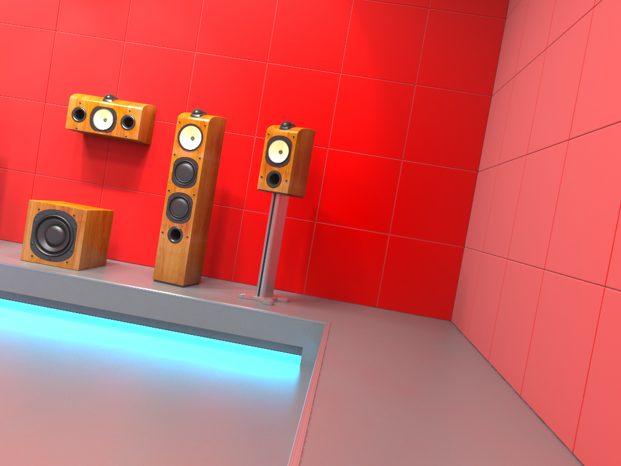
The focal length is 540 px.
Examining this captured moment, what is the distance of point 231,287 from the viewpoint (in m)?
3.43

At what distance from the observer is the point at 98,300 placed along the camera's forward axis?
294 cm

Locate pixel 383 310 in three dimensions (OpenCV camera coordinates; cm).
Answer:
(48, 51, 353)

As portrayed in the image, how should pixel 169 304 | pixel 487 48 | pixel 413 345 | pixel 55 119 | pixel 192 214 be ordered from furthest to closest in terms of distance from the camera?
pixel 55 119, pixel 487 48, pixel 192 214, pixel 169 304, pixel 413 345

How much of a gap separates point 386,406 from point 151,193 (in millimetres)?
2536

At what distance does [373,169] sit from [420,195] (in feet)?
1.17

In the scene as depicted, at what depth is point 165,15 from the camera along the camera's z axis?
12.0 feet

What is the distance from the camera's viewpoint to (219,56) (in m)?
3.64

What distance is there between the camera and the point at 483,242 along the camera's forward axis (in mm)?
3060

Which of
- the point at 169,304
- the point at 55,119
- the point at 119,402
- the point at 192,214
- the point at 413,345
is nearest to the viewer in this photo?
the point at 119,402

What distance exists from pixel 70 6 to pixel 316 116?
1.88m

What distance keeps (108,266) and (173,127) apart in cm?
103

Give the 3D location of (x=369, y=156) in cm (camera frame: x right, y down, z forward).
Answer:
(39, -51, 358)

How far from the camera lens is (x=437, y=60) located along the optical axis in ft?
11.6

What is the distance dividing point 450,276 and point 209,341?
1.62 metres

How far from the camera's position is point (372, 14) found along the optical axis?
3.55 metres

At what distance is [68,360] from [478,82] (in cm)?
289

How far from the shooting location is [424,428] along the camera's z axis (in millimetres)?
1589

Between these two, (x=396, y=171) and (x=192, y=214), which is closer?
(x=192, y=214)

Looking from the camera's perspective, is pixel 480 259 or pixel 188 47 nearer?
pixel 480 259

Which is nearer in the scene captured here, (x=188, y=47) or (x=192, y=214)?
(x=192, y=214)

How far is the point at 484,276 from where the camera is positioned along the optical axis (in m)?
2.90

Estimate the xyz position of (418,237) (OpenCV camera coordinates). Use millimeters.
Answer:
(719, 30, 3571)
